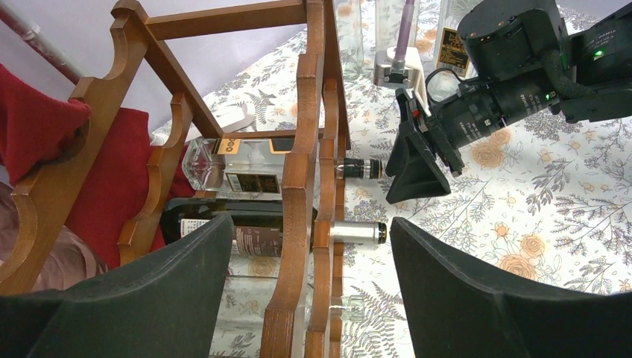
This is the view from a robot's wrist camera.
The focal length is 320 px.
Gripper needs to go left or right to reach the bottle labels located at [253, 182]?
Left, as far as I can tell.

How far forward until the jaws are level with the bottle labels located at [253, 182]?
The bottle labels located at [253, 182]: 20.9 centimetres.

